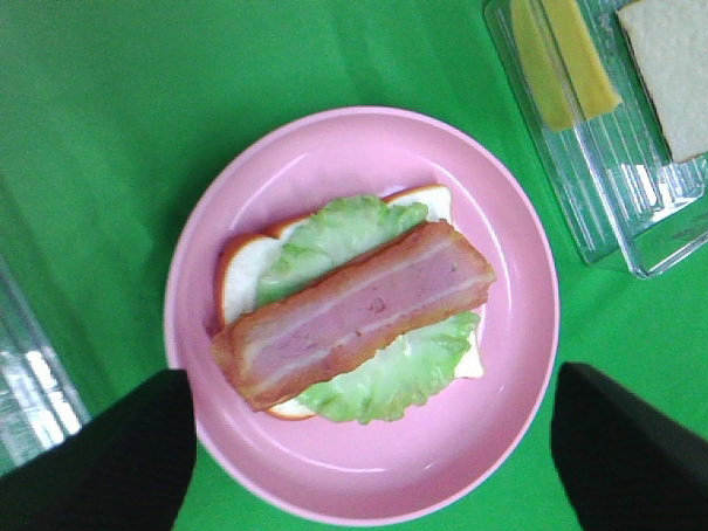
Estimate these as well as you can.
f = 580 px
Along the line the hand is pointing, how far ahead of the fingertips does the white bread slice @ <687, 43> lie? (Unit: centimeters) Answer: 27.2 centimeters.
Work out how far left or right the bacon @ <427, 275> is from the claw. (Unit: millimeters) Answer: Should be 31 millimeters to the right.
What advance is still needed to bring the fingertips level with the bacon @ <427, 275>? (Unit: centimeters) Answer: Approximately 16.9 centimeters.
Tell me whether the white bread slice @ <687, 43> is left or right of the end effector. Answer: My answer: right.
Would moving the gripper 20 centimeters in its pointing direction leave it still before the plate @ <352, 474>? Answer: no
